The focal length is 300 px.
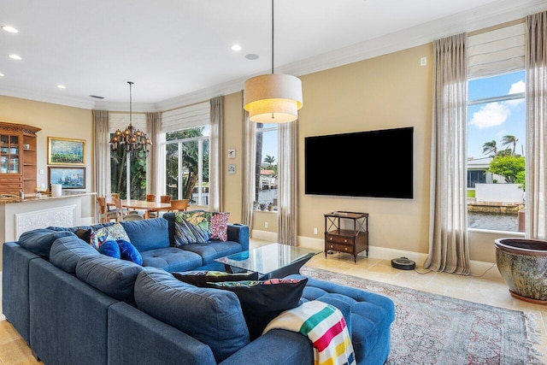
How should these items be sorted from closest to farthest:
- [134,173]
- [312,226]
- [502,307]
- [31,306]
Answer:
[31,306], [502,307], [312,226], [134,173]

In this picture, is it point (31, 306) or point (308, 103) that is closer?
point (31, 306)

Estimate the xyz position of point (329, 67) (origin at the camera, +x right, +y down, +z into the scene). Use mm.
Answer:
(975, -1995, 5285)

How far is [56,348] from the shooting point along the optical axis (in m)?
1.90

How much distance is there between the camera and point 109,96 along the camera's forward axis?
7.86 meters

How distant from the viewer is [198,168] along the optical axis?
7875mm

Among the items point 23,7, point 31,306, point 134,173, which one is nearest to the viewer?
point 31,306

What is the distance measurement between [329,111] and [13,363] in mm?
4926

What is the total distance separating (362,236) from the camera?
473 cm

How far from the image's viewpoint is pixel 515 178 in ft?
12.7

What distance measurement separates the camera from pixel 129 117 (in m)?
8.72

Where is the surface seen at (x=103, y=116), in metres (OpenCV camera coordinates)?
(-4.72, -1.83, 8.44)

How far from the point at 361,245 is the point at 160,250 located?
2.90 metres

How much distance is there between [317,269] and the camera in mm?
4262

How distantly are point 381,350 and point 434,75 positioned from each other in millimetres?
3729

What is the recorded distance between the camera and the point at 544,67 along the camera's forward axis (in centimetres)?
350

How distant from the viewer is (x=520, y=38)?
145 inches

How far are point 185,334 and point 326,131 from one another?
4.61m

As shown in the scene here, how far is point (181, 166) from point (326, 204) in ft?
15.2

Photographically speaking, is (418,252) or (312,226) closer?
(418,252)

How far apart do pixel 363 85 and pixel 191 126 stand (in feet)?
15.2

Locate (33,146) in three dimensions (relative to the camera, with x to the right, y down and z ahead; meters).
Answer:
(-5.73, -0.86, 7.25)

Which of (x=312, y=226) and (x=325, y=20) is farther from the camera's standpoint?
(x=312, y=226)
